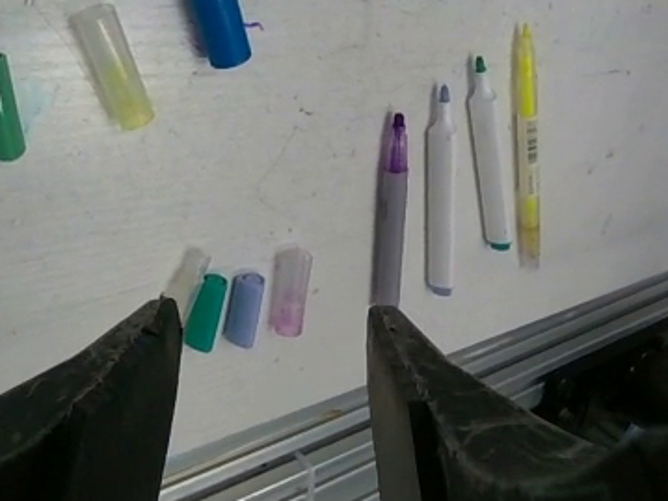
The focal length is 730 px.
Operator: Give me the fingertip distance to the purple-tipped grey marker at column 395, row 176.
Robot: 0.179 metres.
Operator: Give me the fingertip distance to the green cap at column 209, row 304.
Robot: 0.146 metres.
